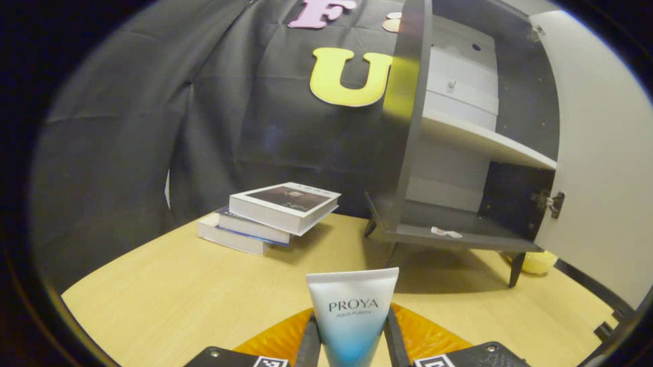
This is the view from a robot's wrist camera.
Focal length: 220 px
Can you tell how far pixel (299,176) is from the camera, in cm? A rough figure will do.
82 cm.
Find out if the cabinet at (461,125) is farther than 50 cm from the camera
No.
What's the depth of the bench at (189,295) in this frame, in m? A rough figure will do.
0.25 m.
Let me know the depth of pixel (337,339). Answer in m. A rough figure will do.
0.10 m.
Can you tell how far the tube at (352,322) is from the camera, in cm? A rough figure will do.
10 cm.
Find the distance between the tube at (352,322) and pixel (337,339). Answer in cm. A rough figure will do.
2 cm.
